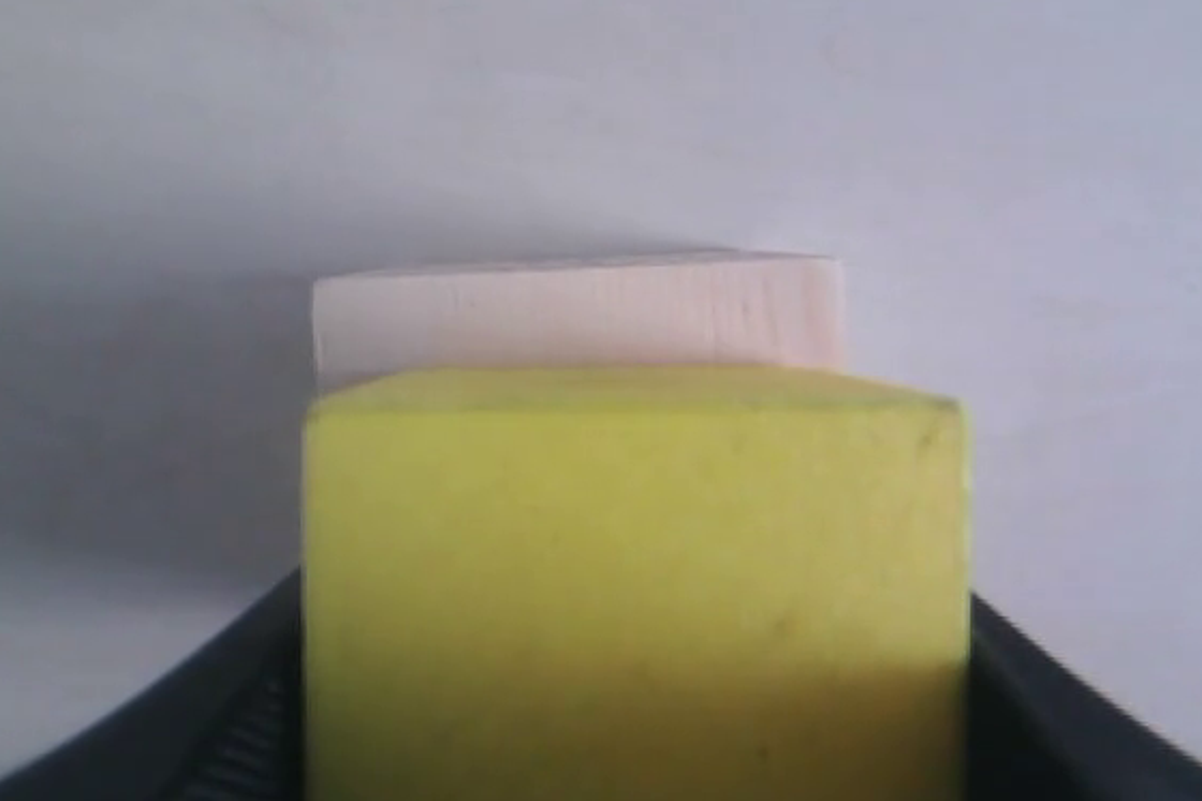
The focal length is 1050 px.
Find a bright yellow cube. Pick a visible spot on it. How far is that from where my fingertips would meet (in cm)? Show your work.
Where the fingertips would meet: at (643, 644), depth ≈ 12.0 cm
Bright yellow cube: at (636, 615), depth ≈ 9.9 cm
Ahead = object depth - fingertip depth = 9.9 - 12.0 = -2.1 cm
Right of the fingertips ≈ -0.1 cm
Down from the fingertips ≈ -0.8 cm
Total distance = √(ahead² + right² + down²) = √((-2.1)² + (-0.1)² + (-0.8)²) = 2.2 cm
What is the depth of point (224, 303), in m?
0.230
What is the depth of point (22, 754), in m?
0.239
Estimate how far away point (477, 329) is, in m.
0.154
